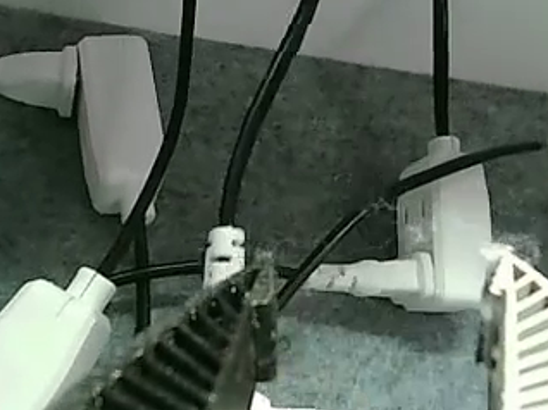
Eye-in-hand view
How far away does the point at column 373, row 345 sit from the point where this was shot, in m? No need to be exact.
Maybe 0.25 metres.
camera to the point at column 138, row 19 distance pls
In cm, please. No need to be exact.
The depth is 28 centimetres.
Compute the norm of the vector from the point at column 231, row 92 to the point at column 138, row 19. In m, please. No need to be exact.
Roughly 0.04 metres in a straight line.
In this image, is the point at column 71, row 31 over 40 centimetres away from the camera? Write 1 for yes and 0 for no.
0
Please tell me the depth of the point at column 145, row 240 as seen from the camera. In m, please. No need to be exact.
Maybe 0.23 metres.
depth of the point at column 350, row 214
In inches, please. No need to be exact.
10 inches or so.
